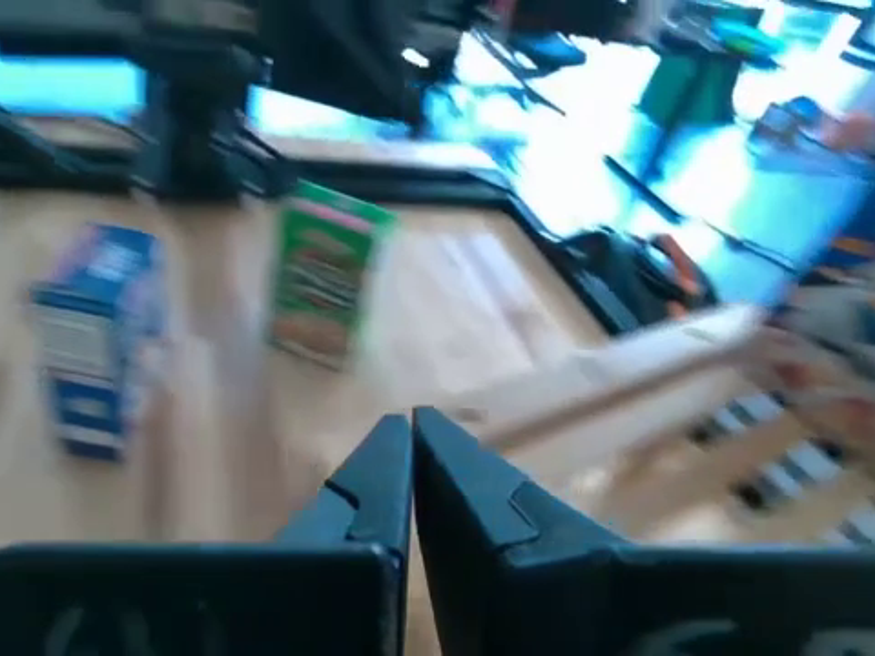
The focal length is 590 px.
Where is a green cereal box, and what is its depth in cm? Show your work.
Position in the image: (336, 226)
Opposite edges: (278, 261), (363, 289)
Size in pixels = √((363 − 278)² + (289 − 261)²) = 89 px
Physical size ≈ 6.3 cm
Distance from the camera = focal length × physical size / size in pixels = 590 × 6.3 / 89 = 41.8 cm
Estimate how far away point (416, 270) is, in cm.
58.5
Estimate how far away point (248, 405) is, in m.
0.41
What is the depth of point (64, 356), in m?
0.30
